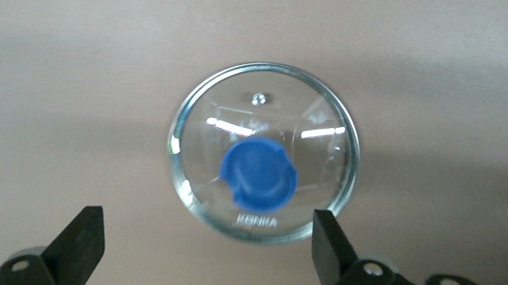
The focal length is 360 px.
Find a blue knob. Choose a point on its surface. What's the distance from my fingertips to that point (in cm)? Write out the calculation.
Where the fingertips would meet: pixel (208, 229), depth ≈ 16.4 cm
Blue knob: pixel (257, 169), depth ≈ 27.4 cm
Forward = object depth − fingertip depth = 27.4 − 16.4 = 11.0 cm
Right of the fingertips ≈ 3.1 cm
Down from the fingertips ≈ -0.5 cm
Total distance = √(forward² + right² + down²) = √(11.0² + 3.1² + (-0.5)²) = 11.4 cm
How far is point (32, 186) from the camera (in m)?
0.365
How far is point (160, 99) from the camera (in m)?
0.334
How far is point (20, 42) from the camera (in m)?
0.344
